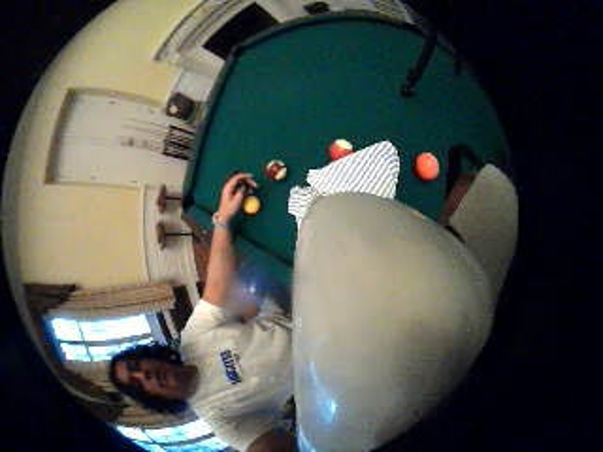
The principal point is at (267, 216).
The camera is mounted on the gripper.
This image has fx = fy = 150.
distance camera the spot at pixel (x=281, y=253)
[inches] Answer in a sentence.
The distance from the camera to the spot at pixel (x=281, y=253) is 17.3 inches.
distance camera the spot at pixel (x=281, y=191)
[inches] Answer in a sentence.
The distance from the camera to the spot at pixel (x=281, y=191) is 17.3 inches.
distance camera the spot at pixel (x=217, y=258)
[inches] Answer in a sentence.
The distance from the camera to the spot at pixel (x=217, y=258) is 18.4 inches.
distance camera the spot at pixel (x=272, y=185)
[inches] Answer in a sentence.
The distance from the camera to the spot at pixel (x=272, y=185) is 18.2 inches.
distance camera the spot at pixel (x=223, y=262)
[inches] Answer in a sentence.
The distance from the camera to the spot at pixel (x=223, y=262) is 18.5 inches.
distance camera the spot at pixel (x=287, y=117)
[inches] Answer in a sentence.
The distance from the camera to the spot at pixel (x=287, y=117) is 16.7 inches.
